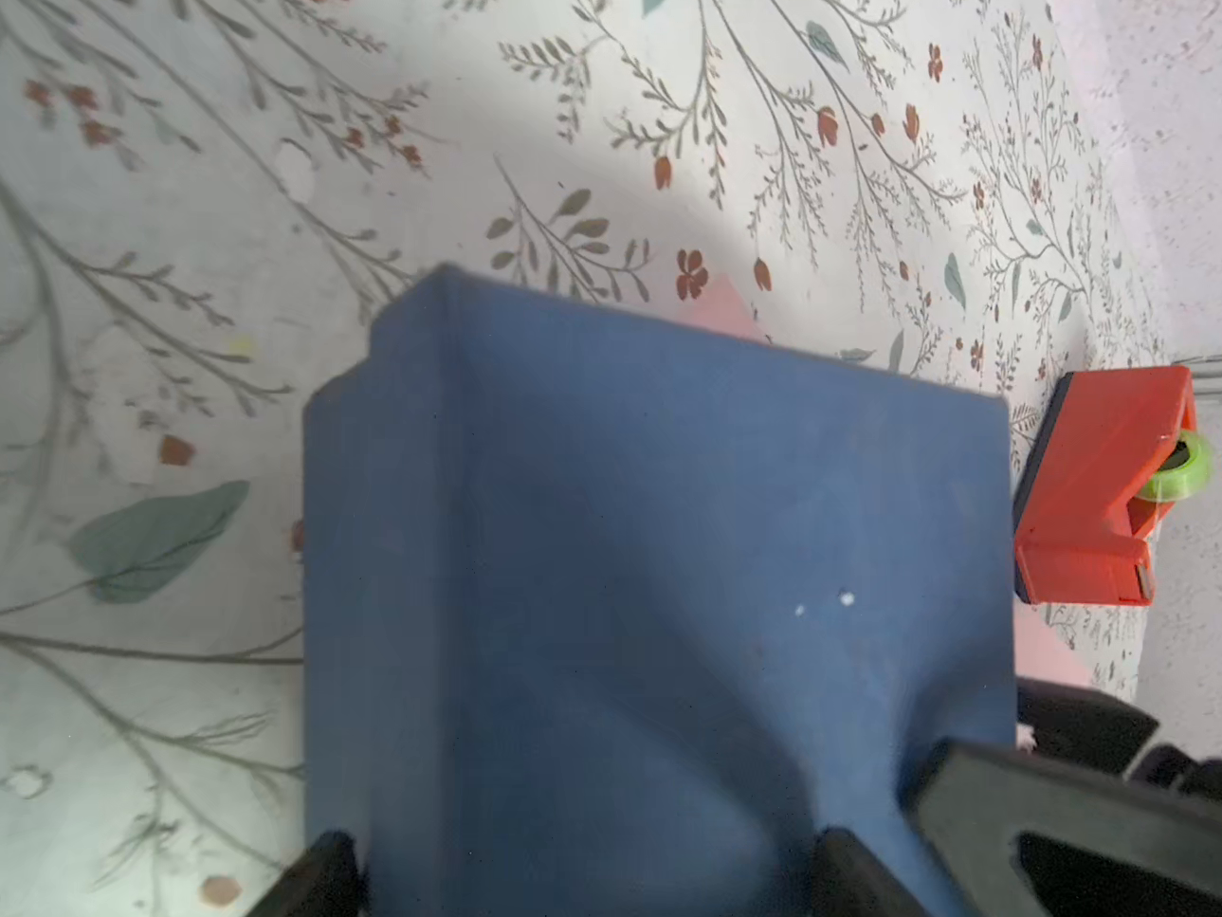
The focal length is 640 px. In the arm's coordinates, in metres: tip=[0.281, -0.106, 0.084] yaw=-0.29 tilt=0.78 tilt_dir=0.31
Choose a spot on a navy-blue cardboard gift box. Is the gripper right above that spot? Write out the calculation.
Navy-blue cardboard gift box: at (650, 570)
Going straight down, the gripper lands at: (602, 860)
Offset right in the picture ~ -0.002 m
Offset up in the picture ~ 0.043 m
Picture right, in the arm's axes = (cos(yaw), sin(yaw)) = (cos(-0.29), sin(-0.29)) = (0.958, -0.286)
Picture up, in the arm's axes = (-sin(yaw), cos(yaw)) = (0.286, 0.958)
Move = offset right * picture right + offset up * picture up = -0.002 * (0.958, -0.286) + 0.043 * (0.286, 0.958) = (0.010, 0.042) m
Goal = tip + move = (0.281, -0.106) + (0.010, 0.042) = (0.291, -0.064) m
Distance to move = sqrt(0.010**2 + 0.042**2) = 0.043 m
Lined up (within 0.02 m)? 0.043 >= 0.02, so no
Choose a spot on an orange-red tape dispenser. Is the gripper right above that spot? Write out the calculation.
Orange-red tape dispenser: at (1104, 491)
Going straight down, the gripper lands at: (602, 860)
Offset right in the picture ~ 0.426 m
Offset up in the picture ~ 0.035 m
Picture right, in the arm's axes = (cos(yaw), sin(yaw)) = (cos(-0.29), sin(-0.29)) = (0.958, -0.286)
Picture up, in the arm's axes = (-sin(yaw), cos(yaw)) = (0.286, 0.958)
Move = offset right * picture right + offset up * picture up = 0.426 * (0.958, -0.286) + 0.035 * (0.286, 0.958) = (0.418, -0.088) m
Goal = tip + move = (0.281, -0.106) + (0.418, -0.088) = (0.699, -0.194) m
Distance to move = sqrt(0.418**2 + (-0.088)**2) = 0.427 m
Lined up (within 0.02 m)? 0.427 >= 0.02, so no
